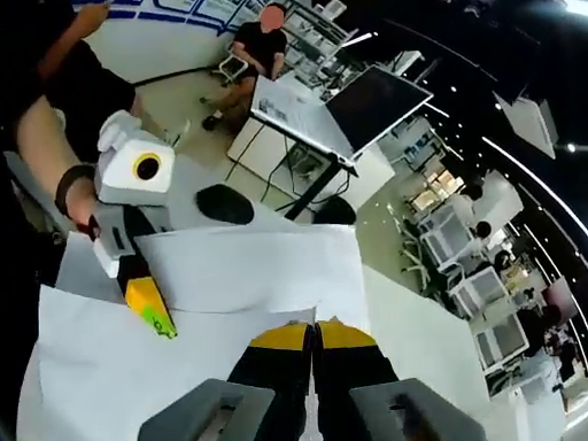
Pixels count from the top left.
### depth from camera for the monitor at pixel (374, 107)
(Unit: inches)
About 20.6 in.

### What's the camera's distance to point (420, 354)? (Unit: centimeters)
Looks like 45.5 cm.

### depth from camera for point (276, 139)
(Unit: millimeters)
Somewhere near 1721 mm.

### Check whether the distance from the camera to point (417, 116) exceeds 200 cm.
Yes

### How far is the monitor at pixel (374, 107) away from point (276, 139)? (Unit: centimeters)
I get 128.3 cm.

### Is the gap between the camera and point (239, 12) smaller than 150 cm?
No

